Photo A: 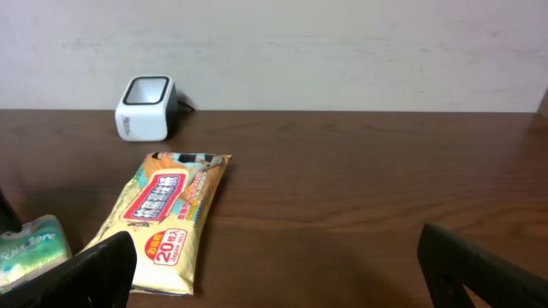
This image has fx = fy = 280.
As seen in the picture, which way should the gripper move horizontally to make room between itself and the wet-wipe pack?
right
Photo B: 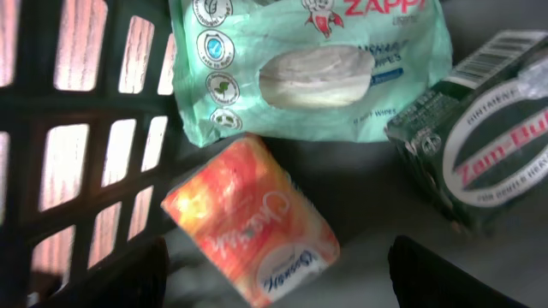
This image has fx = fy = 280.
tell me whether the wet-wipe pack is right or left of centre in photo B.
right
